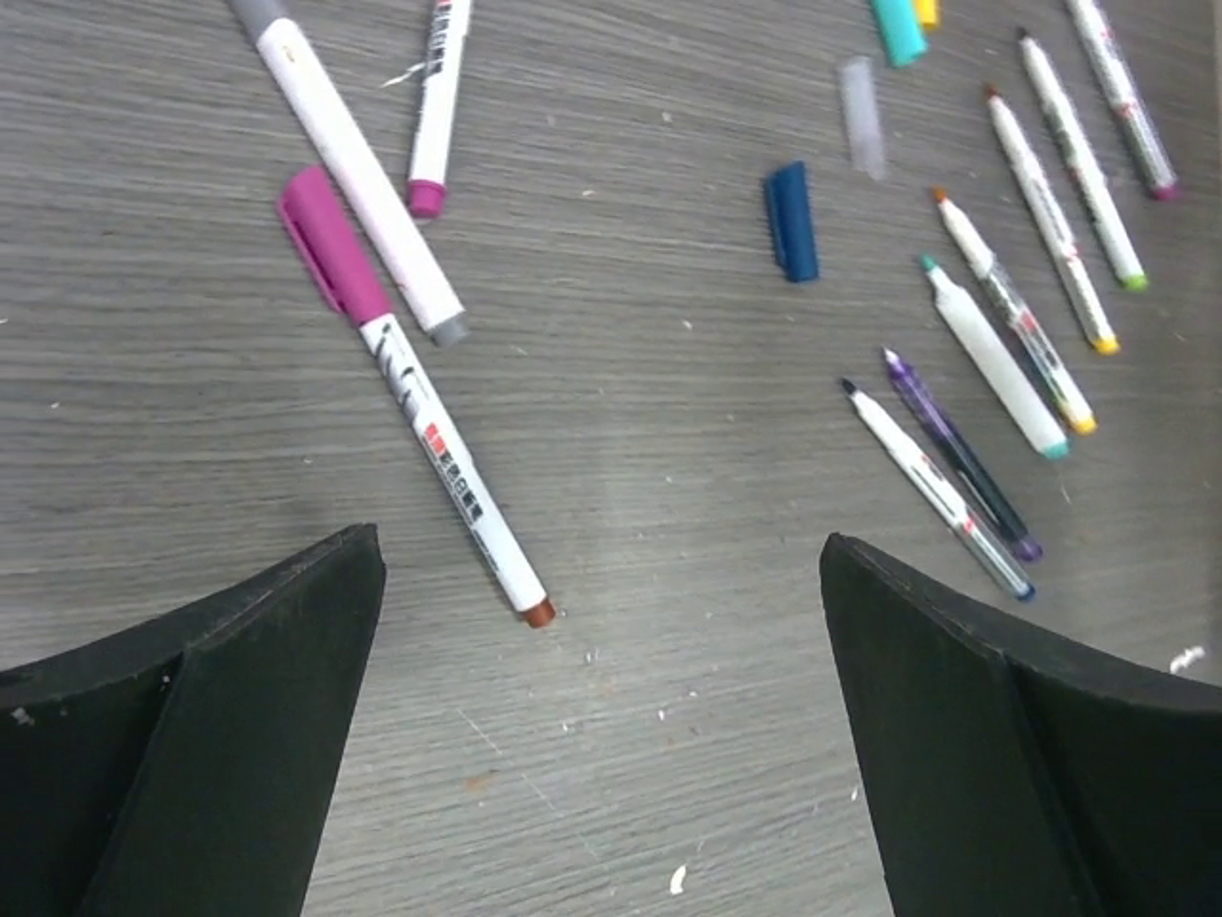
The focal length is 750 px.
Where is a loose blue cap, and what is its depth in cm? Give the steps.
Pixel: (791, 220)
Edge pixels: (783, 166), (797, 282)
Size in pixels = √((797 - 783)² + (282 - 166)²) = 117 px
True size ≈ 4.1 cm
Distance from the camera = focal length × true size / size in pixels = 750 × 4.1 / 117 = 26.3 cm
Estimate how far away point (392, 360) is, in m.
0.204
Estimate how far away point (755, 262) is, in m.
0.267
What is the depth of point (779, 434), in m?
0.271
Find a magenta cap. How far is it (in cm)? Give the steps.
Pixel: (329, 243)
Edge pixels: (294, 178), (367, 321)
Size in pixels = √((367 - 294)² + (321 - 178)²) = 161 px
True size ≈ 4.0 cm
Distance from the camera = focal length × true size / size in pixels = 750 × 4.0 / 161 = 18.6 cm
